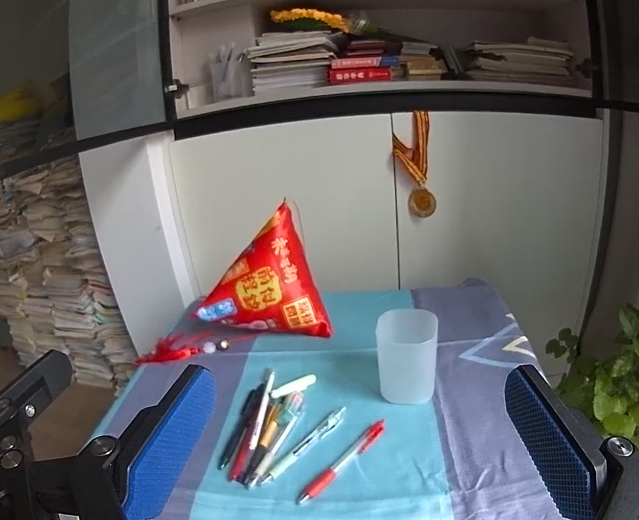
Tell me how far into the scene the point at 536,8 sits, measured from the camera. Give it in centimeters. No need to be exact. 74 centimetres
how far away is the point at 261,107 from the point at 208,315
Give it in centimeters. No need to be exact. 48 centimetres
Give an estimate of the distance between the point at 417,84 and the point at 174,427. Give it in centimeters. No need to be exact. 79 centimetres
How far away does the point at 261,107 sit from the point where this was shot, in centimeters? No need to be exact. 78 centimetres
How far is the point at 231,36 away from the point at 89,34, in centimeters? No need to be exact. 38 centimetres
